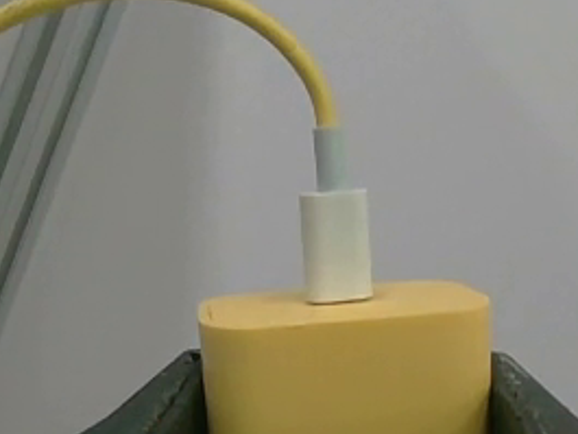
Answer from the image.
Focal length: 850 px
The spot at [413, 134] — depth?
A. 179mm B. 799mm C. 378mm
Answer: C.
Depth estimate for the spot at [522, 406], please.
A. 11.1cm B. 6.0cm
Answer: A.
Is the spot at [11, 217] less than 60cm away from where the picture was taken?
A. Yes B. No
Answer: A.
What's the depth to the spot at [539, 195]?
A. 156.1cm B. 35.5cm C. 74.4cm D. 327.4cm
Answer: B.
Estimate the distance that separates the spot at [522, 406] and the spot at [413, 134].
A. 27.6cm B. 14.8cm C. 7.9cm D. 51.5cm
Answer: A.
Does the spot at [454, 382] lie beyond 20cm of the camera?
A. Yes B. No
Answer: B.
